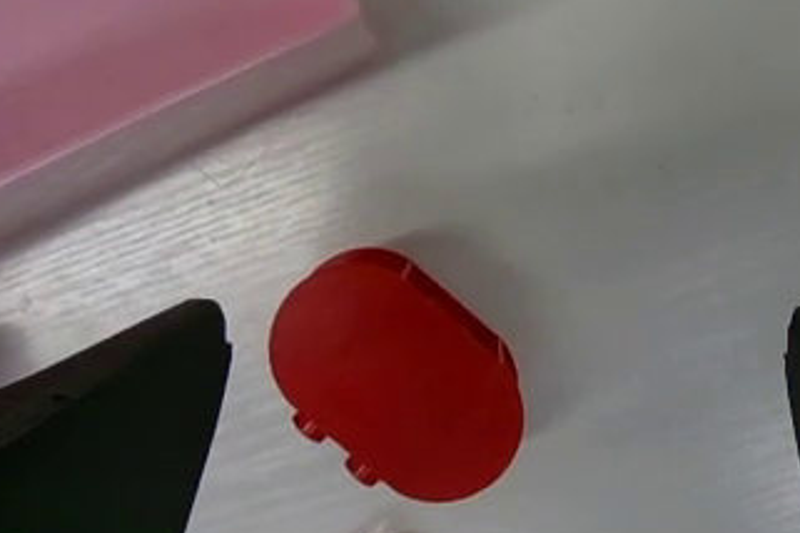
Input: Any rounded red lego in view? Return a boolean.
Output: True
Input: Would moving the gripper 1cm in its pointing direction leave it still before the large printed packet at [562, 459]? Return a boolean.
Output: Not in view
